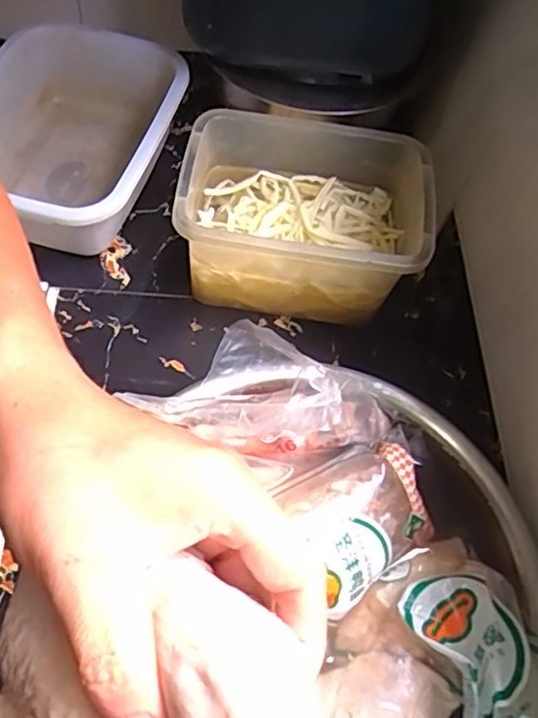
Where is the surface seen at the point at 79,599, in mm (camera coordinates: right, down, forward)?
(-53, 67, 173)

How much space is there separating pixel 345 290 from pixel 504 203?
0.538 ft

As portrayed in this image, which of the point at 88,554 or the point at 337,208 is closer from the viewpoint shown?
the point at 88,554

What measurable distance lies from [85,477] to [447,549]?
390mm

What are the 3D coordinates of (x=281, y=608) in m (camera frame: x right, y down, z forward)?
(0.003, 0.080, 0.206)

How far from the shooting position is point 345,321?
687mm

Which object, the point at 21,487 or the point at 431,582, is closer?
the point at 21,487

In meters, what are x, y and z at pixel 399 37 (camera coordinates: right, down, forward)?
(0.117, -0.293, 0.563)

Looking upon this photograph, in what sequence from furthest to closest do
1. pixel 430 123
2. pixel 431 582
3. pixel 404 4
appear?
pixel 430 123, pixel 404 4, pixel 431 582

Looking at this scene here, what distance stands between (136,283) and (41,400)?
53.1cm

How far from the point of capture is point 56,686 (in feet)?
0.617

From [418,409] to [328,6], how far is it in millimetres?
361

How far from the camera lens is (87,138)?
2.512 feet

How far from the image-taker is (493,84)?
22.64 inches

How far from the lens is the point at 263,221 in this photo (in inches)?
26.28

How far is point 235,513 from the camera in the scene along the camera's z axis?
0.645 ft

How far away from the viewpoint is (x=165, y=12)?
3.038 ft

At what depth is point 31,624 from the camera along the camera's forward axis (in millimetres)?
194

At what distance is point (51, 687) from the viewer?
0.188 meters

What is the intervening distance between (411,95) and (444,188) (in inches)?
4.14

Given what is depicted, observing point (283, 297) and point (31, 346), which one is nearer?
point (31, 346)

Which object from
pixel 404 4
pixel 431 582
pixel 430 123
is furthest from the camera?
pixel 430 123

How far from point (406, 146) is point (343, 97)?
3.69 inches
